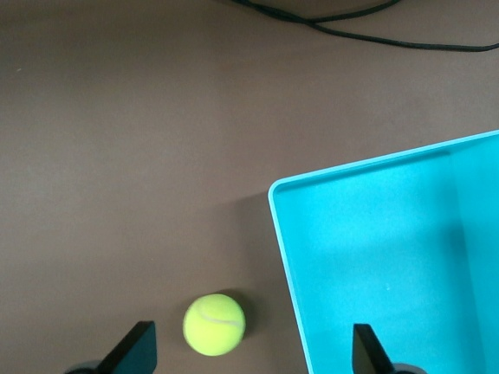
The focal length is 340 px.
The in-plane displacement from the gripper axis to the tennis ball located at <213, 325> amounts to 5.9 centimeters left and 9.0 centimeters down.
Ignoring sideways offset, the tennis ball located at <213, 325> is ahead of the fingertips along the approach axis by 19.1 centimeters.
